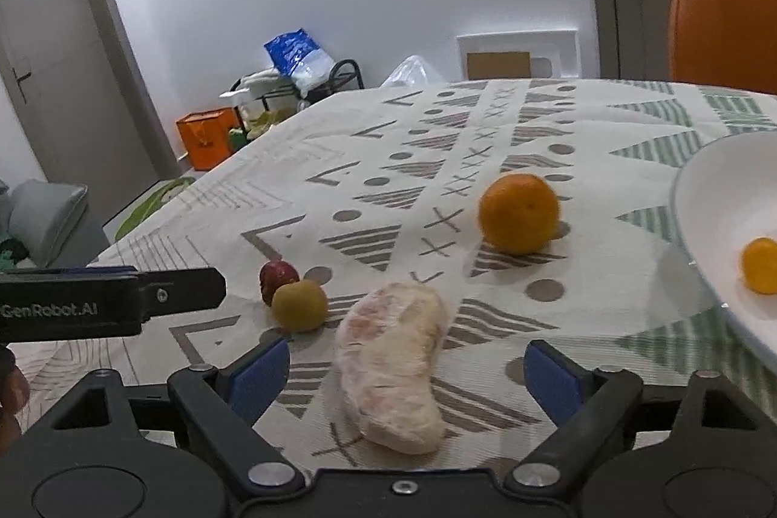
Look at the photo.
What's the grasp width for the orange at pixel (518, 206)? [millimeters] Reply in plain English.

The span of the orange at pixel (518, 206) from edge to edge is 41 millimeters.

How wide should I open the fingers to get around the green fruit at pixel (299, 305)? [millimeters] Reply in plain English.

A grasp on the green fruit at pixel (299, 305) requires a jaw opening of about 27 millimeters.

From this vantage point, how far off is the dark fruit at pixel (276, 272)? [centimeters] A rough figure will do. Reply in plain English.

From where the picture was taken, the dark fruit at pixel (276, 272) is about 23 centimeters away.

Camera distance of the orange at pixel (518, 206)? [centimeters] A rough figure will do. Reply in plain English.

The estimated depth of the orange at pixel (518, 206) from the camera is 21 centimeters.

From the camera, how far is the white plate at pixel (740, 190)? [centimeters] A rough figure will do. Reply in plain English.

From the lens, the white plate at pixel (740, 190) is about 20 centimeters away.

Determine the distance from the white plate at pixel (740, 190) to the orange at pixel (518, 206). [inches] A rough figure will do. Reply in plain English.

A string stretched from the white plate at pixel (740, 190) to the orange at pixel (518, 206) would measure 5 inches.

